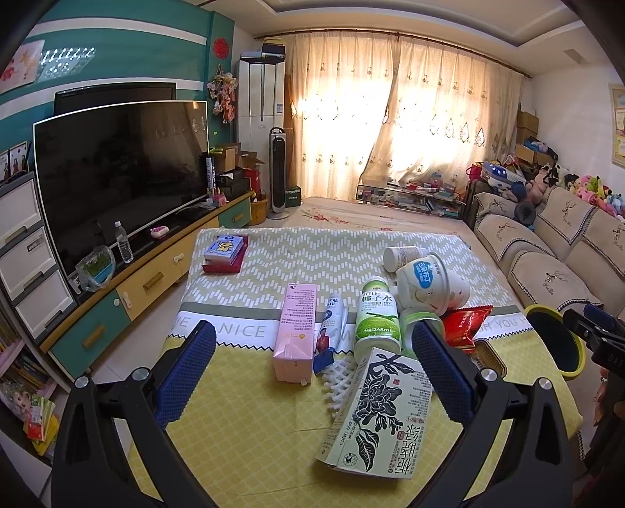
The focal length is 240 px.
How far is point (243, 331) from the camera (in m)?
0.296
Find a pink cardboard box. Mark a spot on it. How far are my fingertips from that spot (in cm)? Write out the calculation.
Where the fingertips would meet: pixel (309, 320), depth ≈ 13.1 cm
Pink cardboard box: pixel (295, 332), depth ≈ 24.0 cm
Forward = object depth - fingertip depth = 24.0 - 13.1 = 10.9 cm
Right of the fingertips ≈ -1.4 cm
Down from the fingertips ≈ 4.3 cm
Straight-line distance = √(forward² + right² + down²) = √(10.9² + (-1.4)² + 4.3²) = 11.8 cm
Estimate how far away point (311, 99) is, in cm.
238.2
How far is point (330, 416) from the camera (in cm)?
19.8
